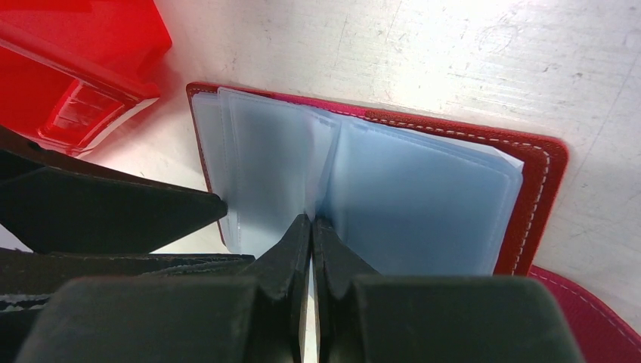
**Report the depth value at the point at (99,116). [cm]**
Looks like 17.0 cm.

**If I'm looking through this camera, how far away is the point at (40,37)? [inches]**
The depth is 4.7 in.

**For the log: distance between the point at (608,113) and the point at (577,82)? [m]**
roughly 0.010 m

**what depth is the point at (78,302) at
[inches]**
Close to 1.3 in.

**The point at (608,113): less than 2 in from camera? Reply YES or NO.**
NO

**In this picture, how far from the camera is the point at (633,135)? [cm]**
The point at (633,135) sits about 7.6 cm away.

